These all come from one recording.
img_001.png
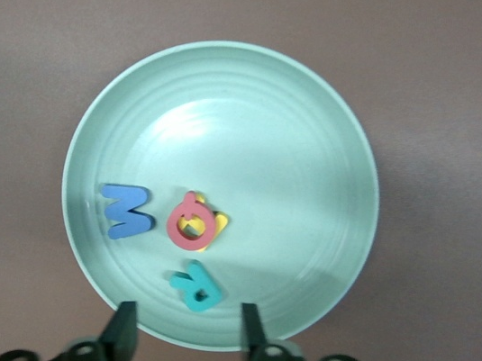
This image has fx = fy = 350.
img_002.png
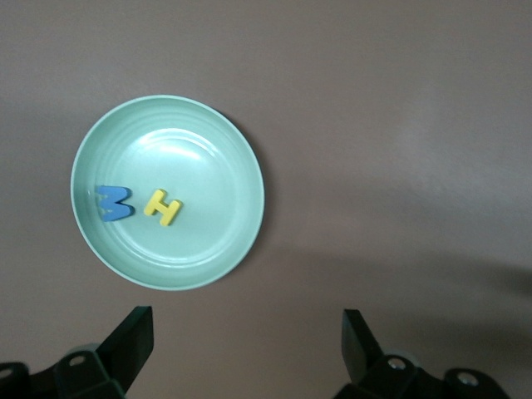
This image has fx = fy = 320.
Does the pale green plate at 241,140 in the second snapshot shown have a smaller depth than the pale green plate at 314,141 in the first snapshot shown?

no

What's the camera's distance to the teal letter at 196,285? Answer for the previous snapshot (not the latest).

24.5 cm

